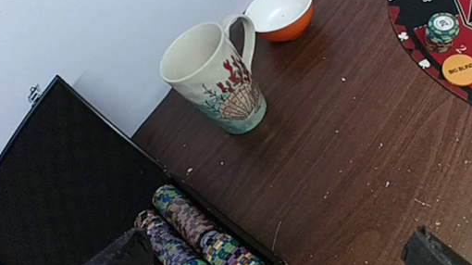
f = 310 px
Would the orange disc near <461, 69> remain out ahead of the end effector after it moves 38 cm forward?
no
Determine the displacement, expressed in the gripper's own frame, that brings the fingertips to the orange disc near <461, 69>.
right 0.225 m, down 0.032 m and forward 0.260 m
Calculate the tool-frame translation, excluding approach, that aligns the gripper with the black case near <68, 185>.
left 0.287 m and down 0.175 m
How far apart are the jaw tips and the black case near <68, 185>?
0.387 m
